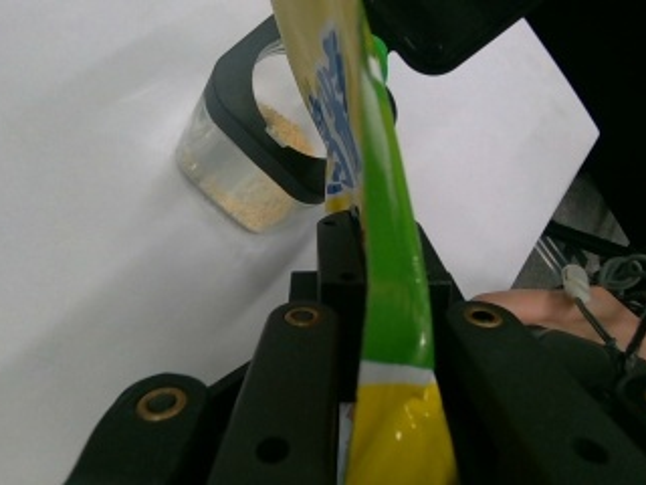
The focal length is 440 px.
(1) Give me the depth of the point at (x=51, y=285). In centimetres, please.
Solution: 20 centimetres
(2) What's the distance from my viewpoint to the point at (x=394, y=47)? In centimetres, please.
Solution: 21 centimetres
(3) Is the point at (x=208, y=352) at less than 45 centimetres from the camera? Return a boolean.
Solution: true
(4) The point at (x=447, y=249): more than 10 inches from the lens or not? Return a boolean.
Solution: true
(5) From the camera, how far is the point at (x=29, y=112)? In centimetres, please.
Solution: 21 centimetres
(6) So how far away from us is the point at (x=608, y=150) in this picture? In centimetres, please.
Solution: 116 centimetres
